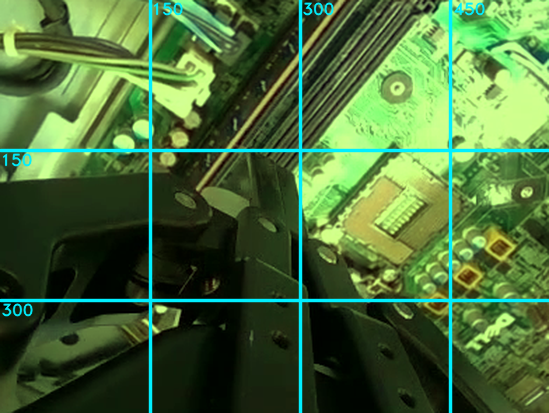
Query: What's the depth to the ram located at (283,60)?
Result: Around 17.7 centimetres.
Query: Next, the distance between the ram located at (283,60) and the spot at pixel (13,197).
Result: Around 11.3 centimetres.
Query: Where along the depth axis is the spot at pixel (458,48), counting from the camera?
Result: Around 20.6 centimetres.
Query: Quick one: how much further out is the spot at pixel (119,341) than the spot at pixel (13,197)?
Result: Around 18.8 centimetres.
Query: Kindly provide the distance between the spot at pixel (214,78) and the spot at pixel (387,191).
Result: Around 8.6 centimetres.
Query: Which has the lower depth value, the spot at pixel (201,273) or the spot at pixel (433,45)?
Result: The spot at pixel (201,273).
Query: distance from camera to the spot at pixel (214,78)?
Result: Around 19.4 centimetres.
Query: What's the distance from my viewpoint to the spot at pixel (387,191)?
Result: Around 23.1 centimetres.
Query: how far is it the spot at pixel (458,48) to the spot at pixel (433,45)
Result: Around 1.0 centimetres.
